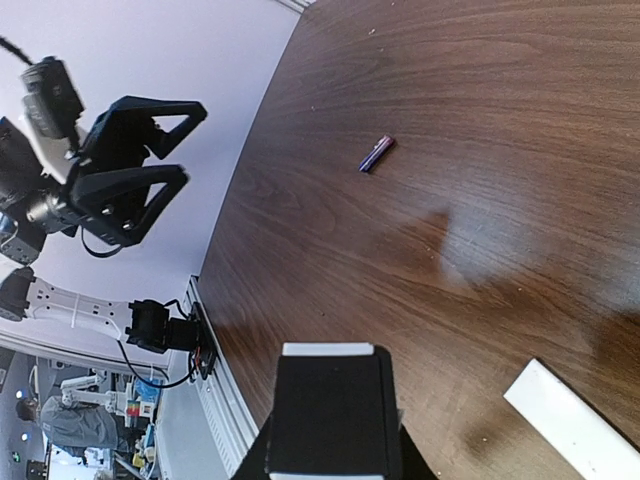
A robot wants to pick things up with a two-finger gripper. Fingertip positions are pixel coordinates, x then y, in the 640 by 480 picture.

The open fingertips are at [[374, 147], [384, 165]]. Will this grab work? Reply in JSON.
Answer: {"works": true}

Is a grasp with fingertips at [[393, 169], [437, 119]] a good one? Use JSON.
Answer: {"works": false, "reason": "misses"}

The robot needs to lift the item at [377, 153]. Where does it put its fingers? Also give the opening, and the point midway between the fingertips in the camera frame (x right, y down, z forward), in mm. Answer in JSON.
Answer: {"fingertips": [[359, 176], [400, 135]], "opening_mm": 59, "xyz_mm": [52, -77, 314]}

